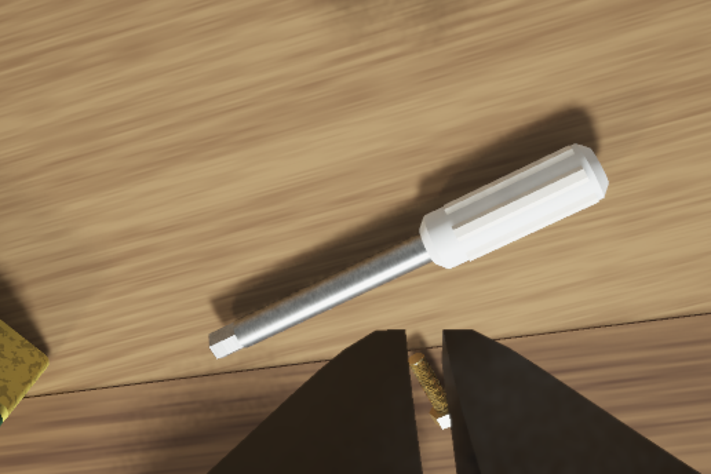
how much do i slide the jaws over and up or down so they're lined up on the bolt
Answer:
Right: 0.8 centimeters / down: 5.7 centimeters
Along the approach axis only, how far from the fingertips to the bolt?
Answer:
6.8 centimeters
Tell the distance of the fingers tips to the screwdriver.
Answer:
5.8 centimeters
How far are the fingers' ends from the surface at <396, 243>?
Answer:
7.6 centimeters
